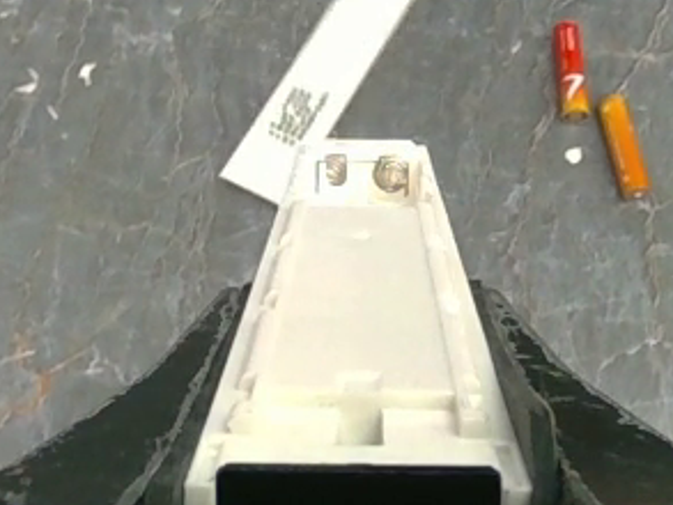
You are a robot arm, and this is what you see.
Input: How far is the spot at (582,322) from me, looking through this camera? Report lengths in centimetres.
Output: About 35.4 centimetres from the camera.
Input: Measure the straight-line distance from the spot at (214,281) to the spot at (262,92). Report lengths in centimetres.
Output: 8.4 centimetres or so.
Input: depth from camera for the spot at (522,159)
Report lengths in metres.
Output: The spot at (522,159) sits about 0.383 metres away.
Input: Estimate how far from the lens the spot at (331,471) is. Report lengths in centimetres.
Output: Depth: 8.4 centimetres.
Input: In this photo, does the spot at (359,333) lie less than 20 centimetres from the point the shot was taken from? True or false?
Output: true
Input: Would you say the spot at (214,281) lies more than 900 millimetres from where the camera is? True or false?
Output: false
